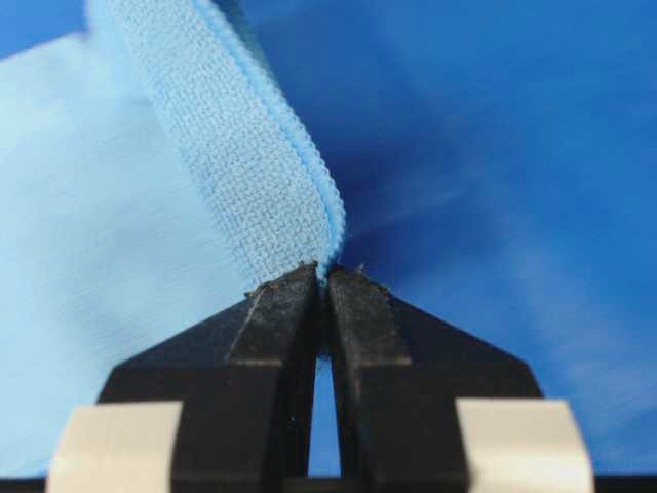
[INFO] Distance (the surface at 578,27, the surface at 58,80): 18.8 centimeters.
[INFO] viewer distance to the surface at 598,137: 24.2 centimeters.
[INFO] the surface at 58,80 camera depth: 22.4 centimeters.
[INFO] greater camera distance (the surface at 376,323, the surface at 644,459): The surface at 644,459.
